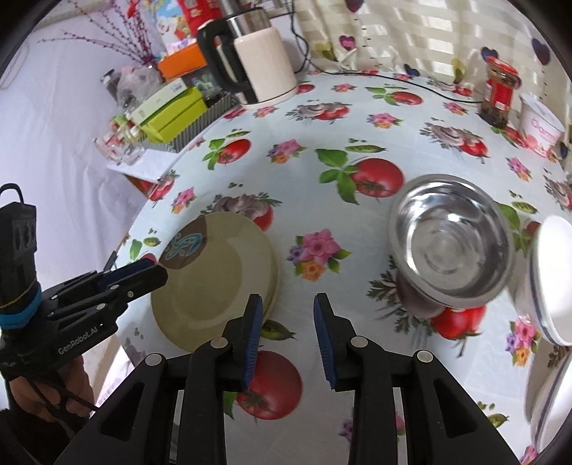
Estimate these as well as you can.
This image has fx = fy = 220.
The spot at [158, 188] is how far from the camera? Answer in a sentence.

I'd say 37.8 cm.

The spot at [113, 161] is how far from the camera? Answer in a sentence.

The depth is 70.6 cm.

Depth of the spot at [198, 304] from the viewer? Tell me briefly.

About 20.6 cm from the camera.

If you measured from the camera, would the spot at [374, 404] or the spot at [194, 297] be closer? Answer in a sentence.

It looks like the spot at [374, 404] is nearer.

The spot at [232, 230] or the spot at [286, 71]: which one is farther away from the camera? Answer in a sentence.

The spot at [286, 71] is more distant.

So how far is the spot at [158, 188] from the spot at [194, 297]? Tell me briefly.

Roughly 28.4 cm.

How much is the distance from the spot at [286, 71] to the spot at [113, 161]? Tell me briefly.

Roughly 83.4 cm.

